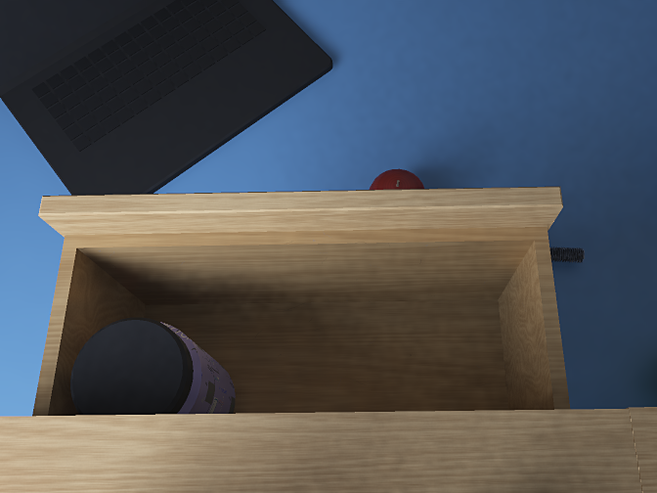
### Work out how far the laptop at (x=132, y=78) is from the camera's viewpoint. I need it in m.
Around 0.759 metres

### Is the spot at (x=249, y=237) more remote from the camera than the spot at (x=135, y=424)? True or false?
True

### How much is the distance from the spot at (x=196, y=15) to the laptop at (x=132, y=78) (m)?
Around 0.116 metres

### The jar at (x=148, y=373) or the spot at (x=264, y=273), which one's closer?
The jar at (x=148, y=373)

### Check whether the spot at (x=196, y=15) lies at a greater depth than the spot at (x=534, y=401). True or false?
True

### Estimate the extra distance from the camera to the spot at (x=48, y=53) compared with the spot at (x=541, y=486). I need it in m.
Around 0.513 metres

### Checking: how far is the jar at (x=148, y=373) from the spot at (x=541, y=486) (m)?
Around 0.201 metres

